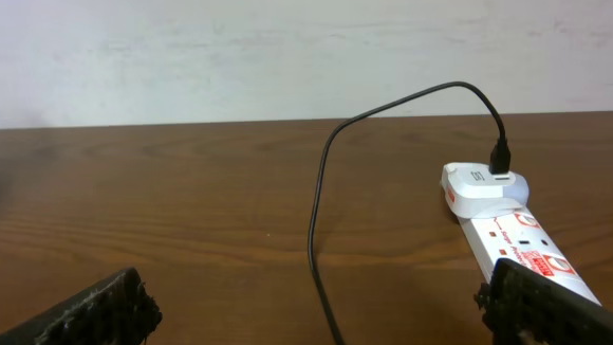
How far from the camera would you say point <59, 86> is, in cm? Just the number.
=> 62.9
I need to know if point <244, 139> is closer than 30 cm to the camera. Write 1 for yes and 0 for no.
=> 0
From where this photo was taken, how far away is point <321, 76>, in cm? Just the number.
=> 58.4
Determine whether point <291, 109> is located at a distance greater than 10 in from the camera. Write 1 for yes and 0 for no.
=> 1
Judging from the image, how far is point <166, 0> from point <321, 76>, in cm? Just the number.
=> 27.5
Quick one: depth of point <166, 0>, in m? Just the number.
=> 0.540
